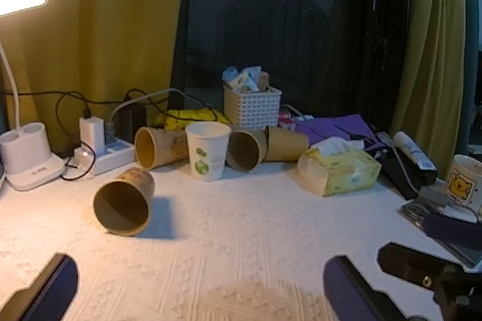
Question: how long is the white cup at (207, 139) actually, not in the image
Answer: My estimate is 9.6 cm.

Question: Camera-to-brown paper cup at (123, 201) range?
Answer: That's 39.7 cm.

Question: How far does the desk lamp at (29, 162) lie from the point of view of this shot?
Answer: About 47.3 cm from the camera.

